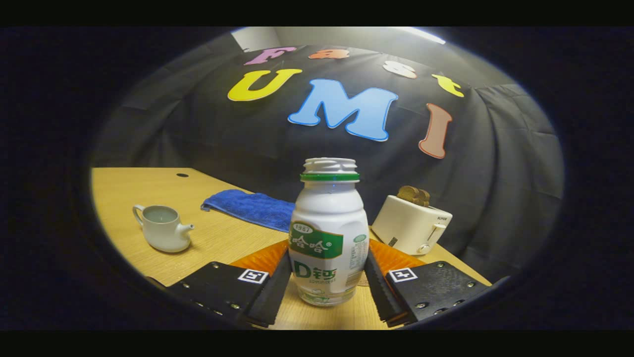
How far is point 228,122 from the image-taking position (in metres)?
0.604

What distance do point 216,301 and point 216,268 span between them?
0.101 ft

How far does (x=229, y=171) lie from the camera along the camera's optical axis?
651mm

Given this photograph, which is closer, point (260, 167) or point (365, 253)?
point (365, 253)

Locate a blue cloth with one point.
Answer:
(247, 208)

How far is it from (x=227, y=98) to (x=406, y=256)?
2.900 ft

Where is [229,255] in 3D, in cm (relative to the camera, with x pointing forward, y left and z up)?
(20.0, 12.2, -10.2)

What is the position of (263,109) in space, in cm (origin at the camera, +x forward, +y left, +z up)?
(57.3, 20.6, 39.9)

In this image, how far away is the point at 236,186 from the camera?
66.1cm

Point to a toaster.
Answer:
[414, 227]

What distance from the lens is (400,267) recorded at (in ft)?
0.278

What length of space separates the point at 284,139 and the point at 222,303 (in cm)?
61.9

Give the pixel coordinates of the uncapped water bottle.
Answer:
[328,232]

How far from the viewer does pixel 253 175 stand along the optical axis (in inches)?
25.13

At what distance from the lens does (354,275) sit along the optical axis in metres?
0.109

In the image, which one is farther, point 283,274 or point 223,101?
point 223,101

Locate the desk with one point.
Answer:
(148,184)

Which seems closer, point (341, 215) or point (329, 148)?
point (341, 215)

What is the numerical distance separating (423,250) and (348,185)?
1.162ft

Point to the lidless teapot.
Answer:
(163, 228)

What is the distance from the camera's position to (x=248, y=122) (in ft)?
1.945

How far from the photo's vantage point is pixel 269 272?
87mm
